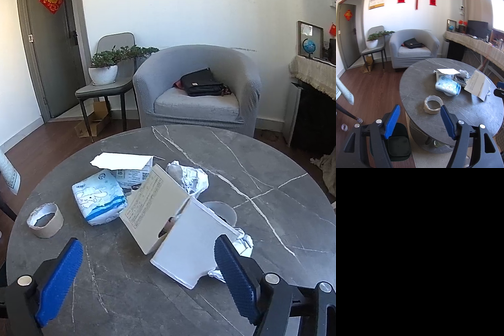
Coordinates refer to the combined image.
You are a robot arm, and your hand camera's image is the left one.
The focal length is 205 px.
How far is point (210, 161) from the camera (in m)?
0.331
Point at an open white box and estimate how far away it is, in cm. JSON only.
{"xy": [175, 235], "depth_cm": 16.9}
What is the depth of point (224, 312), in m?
0.150
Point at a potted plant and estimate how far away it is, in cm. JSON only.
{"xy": [105, 68], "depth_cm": 126.9}
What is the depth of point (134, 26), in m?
1.301
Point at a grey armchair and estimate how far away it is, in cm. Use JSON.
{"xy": [198, 107], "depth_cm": 102.2}
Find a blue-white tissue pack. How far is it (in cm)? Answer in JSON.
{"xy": [100, 197], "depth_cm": 24.7}
